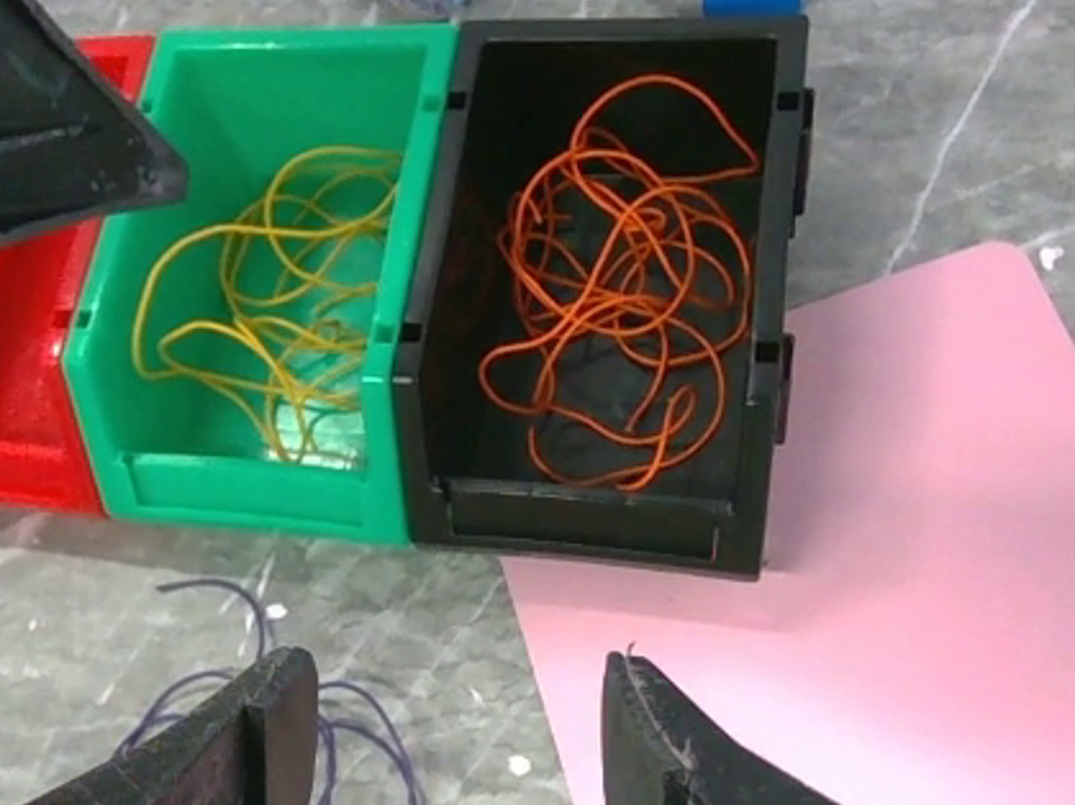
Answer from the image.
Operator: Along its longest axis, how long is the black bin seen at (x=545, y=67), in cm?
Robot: Estimated 18.2 cm.
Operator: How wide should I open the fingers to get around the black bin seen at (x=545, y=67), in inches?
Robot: 4.6 in wide.
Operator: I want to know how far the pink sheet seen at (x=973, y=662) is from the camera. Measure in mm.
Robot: The camera is 368 mm from the pink sheet seen at (x=973, y=662).
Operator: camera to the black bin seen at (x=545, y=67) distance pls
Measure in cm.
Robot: Maybe 39.0 cm.
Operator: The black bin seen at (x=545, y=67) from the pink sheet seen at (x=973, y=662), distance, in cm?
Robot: Roughly 25.1 cm.
